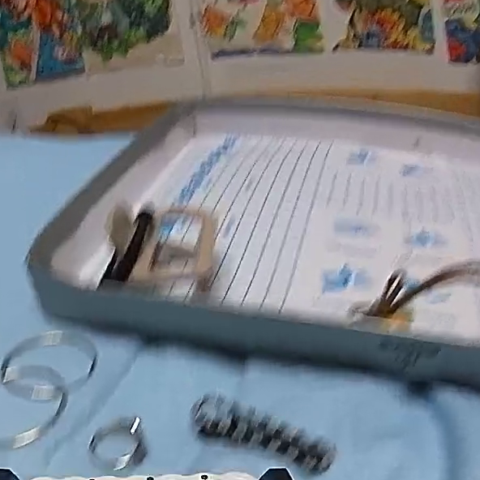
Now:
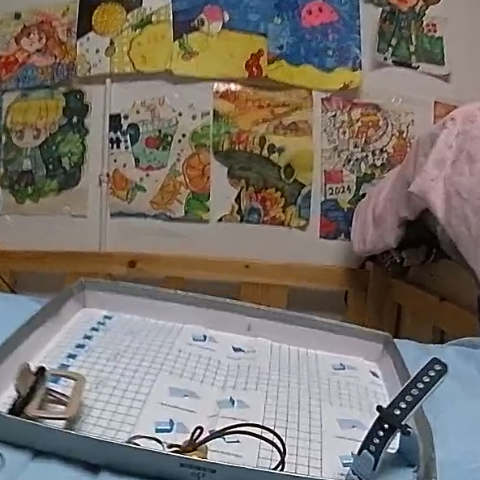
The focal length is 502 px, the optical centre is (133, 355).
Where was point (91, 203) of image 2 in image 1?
[186, 46]
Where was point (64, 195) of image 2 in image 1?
[155, 42]
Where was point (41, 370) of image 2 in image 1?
[146, 216]
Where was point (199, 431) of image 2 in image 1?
[396, 284]
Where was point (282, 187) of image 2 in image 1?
[399, 7]
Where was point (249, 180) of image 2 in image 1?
[360, 1]
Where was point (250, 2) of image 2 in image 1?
out of view
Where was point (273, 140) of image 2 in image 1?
out of view
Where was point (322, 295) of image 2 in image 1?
hidden
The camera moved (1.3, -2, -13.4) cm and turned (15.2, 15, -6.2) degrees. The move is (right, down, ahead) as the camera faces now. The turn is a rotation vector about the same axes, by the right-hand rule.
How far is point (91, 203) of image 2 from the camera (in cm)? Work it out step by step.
Match in image 1: (186, 46)
Lens distortion: too large to triangulate
Depth by eye ~ 126.9 cm
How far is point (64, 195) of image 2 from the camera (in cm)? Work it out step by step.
Match in image 1: (155, 42)
Lens distortion: too large to triangulate
Depth by eye ~ 127.7 cm
